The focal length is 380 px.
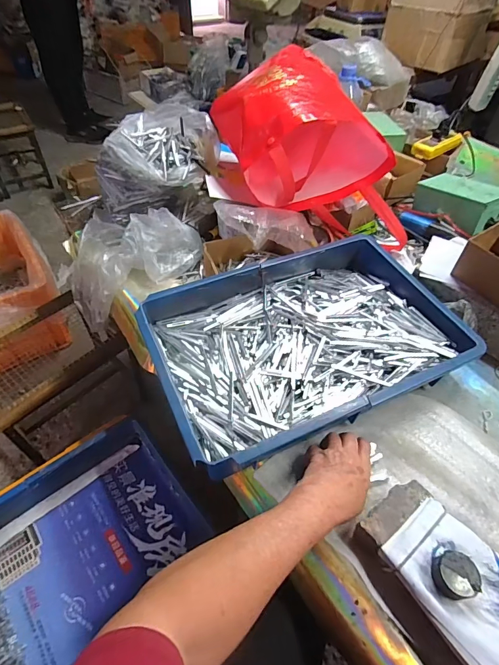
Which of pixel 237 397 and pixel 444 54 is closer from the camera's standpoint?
pixel 237 397

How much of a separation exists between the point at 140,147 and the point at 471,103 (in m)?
1.184

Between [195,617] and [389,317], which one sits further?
[389,317]

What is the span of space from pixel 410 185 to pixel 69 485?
95.2 cm

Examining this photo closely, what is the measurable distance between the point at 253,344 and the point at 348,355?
0.463ft

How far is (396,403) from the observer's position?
53.8cm

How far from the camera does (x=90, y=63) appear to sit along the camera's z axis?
2250 mm

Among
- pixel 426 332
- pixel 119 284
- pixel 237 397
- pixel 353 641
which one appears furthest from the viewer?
pixel 119 284

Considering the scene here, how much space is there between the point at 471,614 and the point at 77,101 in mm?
2316

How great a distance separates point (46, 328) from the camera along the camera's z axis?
44.96 inches

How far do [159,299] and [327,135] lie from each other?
366mm

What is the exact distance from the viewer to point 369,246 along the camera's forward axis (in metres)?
0.654

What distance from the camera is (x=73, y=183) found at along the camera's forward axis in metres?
1.571

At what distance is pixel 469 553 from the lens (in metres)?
0.387

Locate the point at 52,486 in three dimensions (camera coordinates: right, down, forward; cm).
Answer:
(-34.6, 27.1, 66.4)

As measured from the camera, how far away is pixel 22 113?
5.277 ft

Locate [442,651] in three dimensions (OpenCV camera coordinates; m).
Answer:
(0.183, 0.304, 0.361)

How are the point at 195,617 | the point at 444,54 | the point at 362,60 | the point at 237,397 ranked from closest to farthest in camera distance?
the point at 195,617 → the point at 237,397 → the point at 362,60 → the point at 444,54

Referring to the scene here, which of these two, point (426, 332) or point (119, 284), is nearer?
point (426, 332)

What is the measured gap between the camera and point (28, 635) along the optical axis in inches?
21.98

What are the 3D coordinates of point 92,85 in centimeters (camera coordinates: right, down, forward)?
(-93.8, -147.5, 226.4)

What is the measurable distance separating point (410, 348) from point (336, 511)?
277mm

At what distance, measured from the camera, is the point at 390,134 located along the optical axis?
0.914 m
